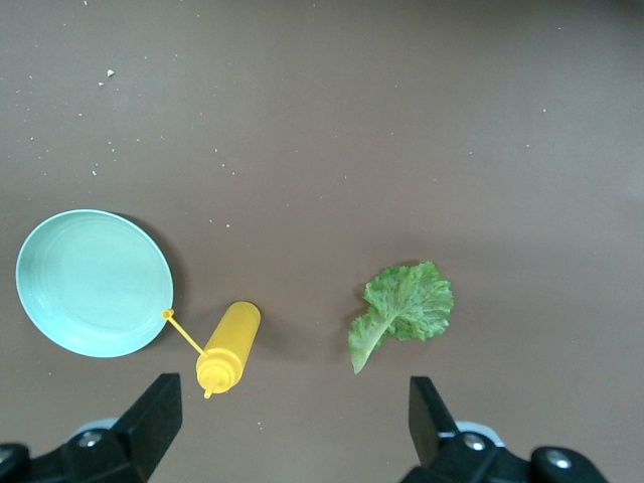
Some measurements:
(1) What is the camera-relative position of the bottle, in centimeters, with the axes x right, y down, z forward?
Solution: (-9.8, 10.7, 39.8)
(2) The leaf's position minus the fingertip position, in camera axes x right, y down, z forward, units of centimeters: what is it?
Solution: (11.3, 2.4, 34.6)
